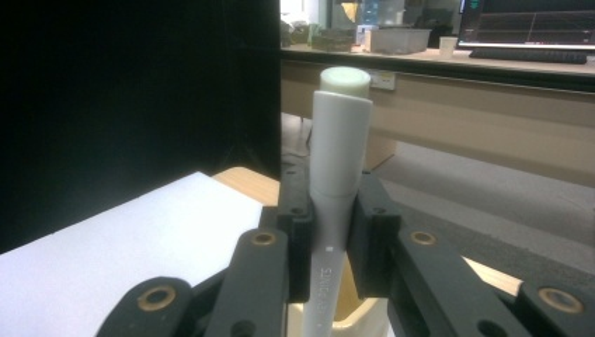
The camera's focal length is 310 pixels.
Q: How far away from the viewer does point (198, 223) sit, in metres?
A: 0.452 m
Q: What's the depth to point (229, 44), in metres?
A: 1.350 m
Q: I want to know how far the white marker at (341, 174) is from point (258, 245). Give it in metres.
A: 0.027 m
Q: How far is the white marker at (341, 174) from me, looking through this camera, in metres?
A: 0.079 m
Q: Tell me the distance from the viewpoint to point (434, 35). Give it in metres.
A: 1.982 m
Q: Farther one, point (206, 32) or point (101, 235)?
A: point (206, 32)
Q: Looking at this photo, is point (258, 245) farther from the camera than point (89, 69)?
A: no
